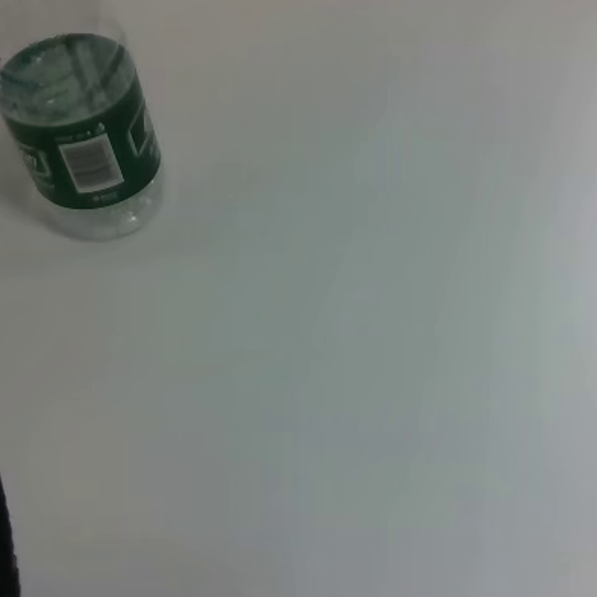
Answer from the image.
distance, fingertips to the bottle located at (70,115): 12 inches.
